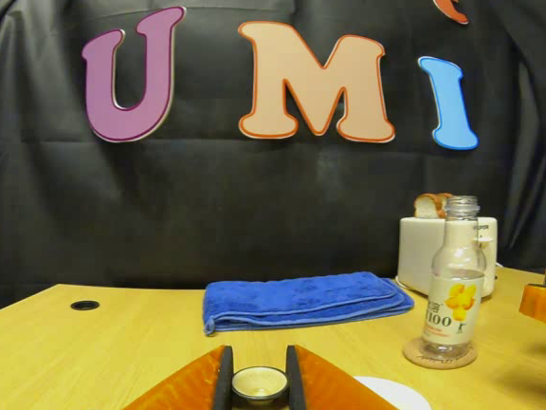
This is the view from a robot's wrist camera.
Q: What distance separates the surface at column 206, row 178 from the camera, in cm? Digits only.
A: 59.4
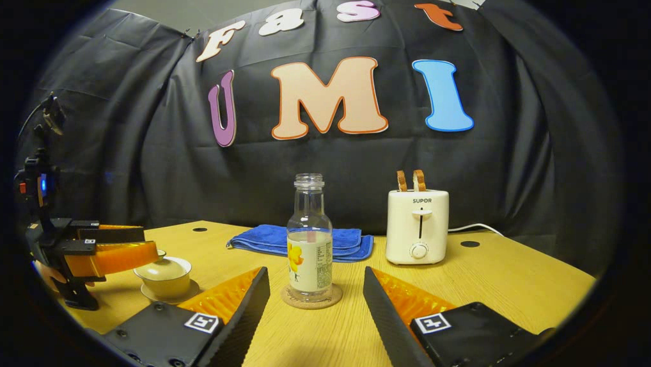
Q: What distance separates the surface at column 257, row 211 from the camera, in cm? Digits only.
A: 71.1
